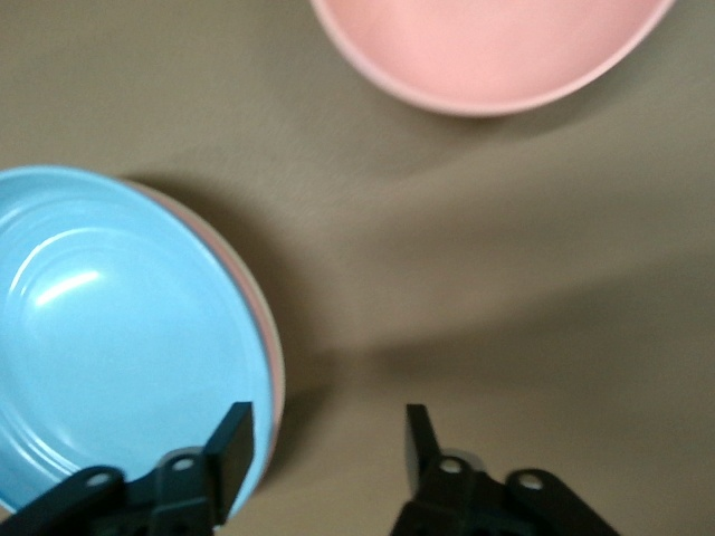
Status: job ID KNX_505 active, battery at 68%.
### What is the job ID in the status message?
The job ID is KNX_505.

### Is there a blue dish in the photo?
Yes, there is a blue dish on the left side.

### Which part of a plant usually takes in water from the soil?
The roots usually take in water from the soil.

### left/right distance from the fingertips to the pink plate @ (x=265, y=335)
In centimeters, please. Digits only. Positive means right.
-3.2

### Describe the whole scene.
A shiny blue dish sits on top of a pinkish one at the left, and another pink dish is partly visible at the top. They rest on a plain beige surface with soft shadows. Two black gripper fingers reach in from the bottom edge.

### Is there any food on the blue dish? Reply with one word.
No

